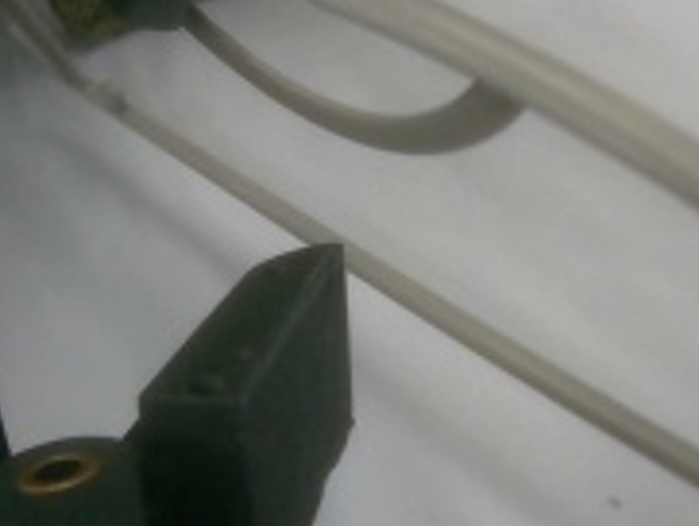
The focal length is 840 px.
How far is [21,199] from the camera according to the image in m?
0.331

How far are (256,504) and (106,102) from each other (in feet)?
0.971

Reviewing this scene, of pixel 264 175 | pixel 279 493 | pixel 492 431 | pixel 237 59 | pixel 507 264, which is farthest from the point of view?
pixel 237 59

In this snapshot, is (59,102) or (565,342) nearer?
(565,342)

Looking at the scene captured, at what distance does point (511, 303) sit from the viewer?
257mm

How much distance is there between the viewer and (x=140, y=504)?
6.7 centimetres

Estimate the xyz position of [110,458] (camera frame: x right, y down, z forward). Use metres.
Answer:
(-0.018, 0.016, 0.072)

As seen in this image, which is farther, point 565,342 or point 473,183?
point 473,183

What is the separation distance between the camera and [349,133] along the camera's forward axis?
0.993 feet

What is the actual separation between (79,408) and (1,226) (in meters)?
0.086

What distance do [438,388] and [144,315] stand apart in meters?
0.101

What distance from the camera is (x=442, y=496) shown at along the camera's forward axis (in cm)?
23.0

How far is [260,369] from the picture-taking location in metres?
0.076

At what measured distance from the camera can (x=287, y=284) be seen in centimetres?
9.2

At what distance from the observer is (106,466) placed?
0.071 metres

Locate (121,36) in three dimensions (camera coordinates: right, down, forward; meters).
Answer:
(-0.092, -0.094, 0.370)

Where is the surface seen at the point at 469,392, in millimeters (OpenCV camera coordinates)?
(35, 38, 245)

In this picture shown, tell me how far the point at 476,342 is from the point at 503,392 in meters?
0.018

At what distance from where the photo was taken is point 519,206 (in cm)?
27.6

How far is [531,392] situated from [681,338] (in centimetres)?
4.8

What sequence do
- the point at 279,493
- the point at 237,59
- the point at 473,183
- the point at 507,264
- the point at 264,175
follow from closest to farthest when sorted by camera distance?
the point at 279,493 → the point at 507,264 → the point at 473,183 → the point at 264,175 → the point at 237,59

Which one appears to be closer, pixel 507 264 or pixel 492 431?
pixel 492 431

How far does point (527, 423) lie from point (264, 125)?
155 millimetres
